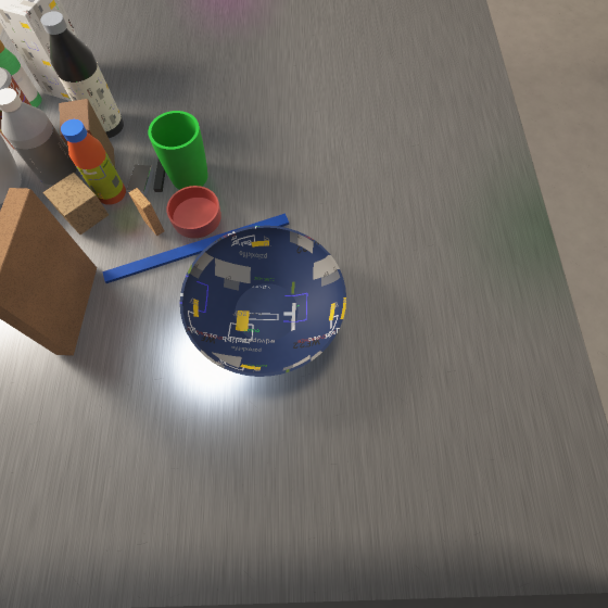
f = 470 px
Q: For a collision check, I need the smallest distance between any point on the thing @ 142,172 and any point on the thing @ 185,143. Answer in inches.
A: 1.2
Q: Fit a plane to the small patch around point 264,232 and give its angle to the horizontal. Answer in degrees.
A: 60
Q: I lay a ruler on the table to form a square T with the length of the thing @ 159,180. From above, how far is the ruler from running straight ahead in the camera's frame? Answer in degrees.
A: 90
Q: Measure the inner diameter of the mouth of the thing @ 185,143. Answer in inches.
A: 2.6
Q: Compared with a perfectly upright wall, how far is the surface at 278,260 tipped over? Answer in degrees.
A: 54
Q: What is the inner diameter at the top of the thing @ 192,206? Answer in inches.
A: 2.9
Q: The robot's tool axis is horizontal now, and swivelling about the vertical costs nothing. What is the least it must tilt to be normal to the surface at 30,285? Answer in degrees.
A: 0
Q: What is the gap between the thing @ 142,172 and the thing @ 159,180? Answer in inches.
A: 0.3
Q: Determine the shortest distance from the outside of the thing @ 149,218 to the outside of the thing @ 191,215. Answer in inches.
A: 0.6
